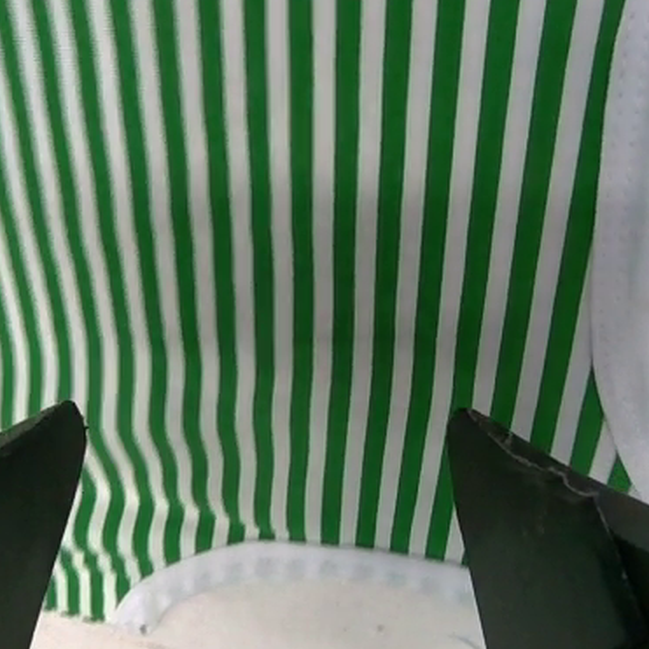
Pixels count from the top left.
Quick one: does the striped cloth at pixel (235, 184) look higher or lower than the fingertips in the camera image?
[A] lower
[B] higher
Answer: [B] higher
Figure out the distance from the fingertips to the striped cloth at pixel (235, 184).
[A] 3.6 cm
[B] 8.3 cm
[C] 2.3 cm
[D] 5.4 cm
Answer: [D] 5.4 cm
